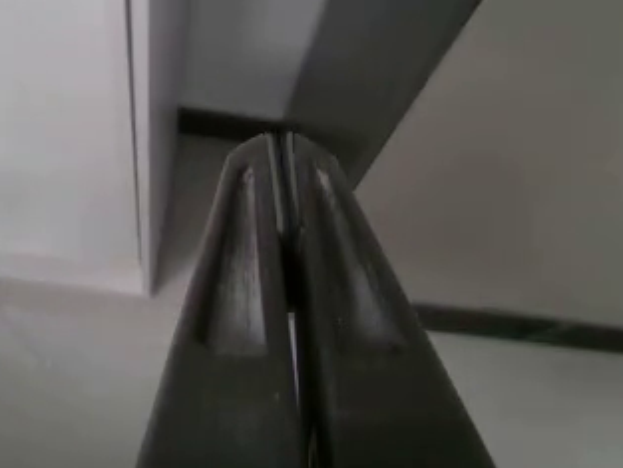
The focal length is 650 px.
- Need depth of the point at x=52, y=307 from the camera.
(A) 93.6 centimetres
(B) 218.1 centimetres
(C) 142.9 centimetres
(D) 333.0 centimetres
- (A)
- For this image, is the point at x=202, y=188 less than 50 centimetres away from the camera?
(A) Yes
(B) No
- (B)
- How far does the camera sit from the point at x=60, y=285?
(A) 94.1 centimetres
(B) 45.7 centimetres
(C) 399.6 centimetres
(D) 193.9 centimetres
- (A)
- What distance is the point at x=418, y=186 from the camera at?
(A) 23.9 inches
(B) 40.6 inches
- (A)
